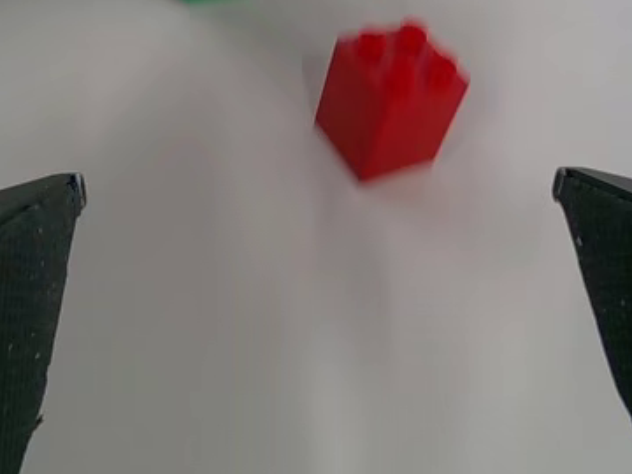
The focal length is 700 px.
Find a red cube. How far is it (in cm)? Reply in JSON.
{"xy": [394, 92], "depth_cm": 20.3}
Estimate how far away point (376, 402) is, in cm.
17.8
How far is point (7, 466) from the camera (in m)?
0.073
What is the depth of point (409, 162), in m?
0.226
